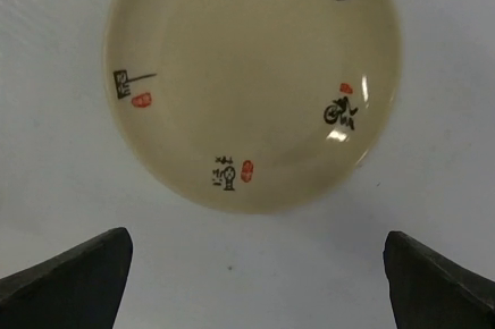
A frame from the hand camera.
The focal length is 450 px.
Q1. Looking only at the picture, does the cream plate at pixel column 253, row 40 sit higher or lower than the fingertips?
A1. higher

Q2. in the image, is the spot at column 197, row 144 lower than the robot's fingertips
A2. no

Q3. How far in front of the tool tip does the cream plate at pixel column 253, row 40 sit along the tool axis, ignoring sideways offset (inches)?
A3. 5in

